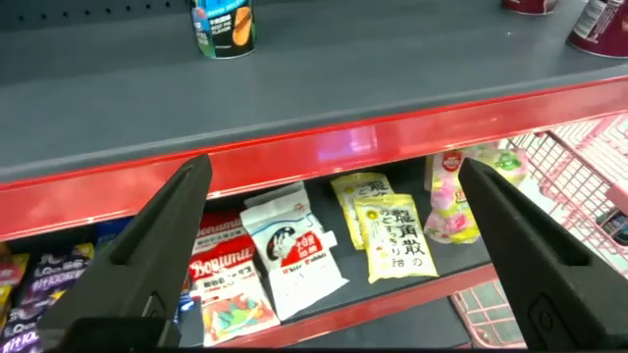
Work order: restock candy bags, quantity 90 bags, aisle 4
(1) How far does the shelf located at (294, 92) lie from the point of view of this shot in inches?
Solution: 11.4 inches
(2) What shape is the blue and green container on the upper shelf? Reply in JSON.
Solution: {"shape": "cylinder"}
(3) Between the spot at (256, 88) and the spot at (259, 280), how much farther out is the latter in inches?
Solution: 10.8 inches
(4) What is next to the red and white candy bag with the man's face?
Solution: The red and white Haribo bag is just to its left, and yellow bags are to its right.
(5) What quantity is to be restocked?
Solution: 90 bags
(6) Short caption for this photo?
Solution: Gripper facing snack bags on a store shelf
(7) Work out how far the shelf located at (294, 92) is from the spot at (334, 320). Give it in inches.
Solution: 17.5 inches
